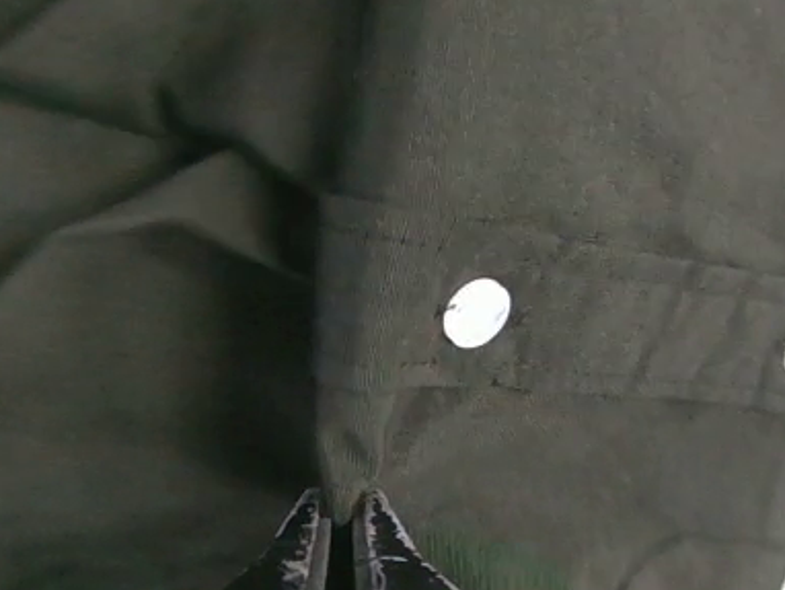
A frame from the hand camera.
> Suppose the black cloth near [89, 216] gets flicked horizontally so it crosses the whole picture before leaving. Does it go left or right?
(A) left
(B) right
B
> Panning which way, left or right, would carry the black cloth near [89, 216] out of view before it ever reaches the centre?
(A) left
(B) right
B
